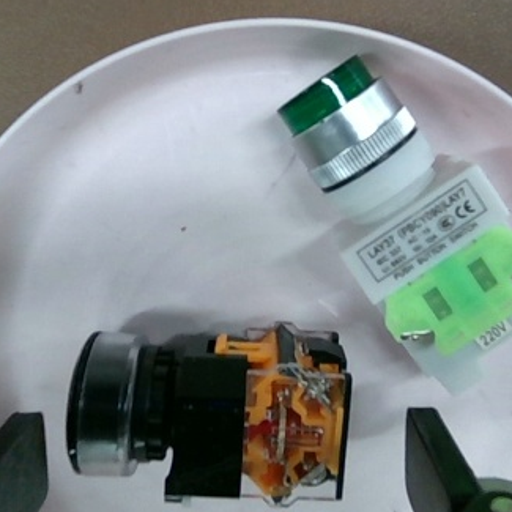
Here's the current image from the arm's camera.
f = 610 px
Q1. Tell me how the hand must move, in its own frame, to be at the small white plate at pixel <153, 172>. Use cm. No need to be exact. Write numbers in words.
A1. Left by two centimetres / up by seven centimetres / forward by zero centimetres

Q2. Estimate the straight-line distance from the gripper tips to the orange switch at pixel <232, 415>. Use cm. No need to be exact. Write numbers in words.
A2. Two centimetres

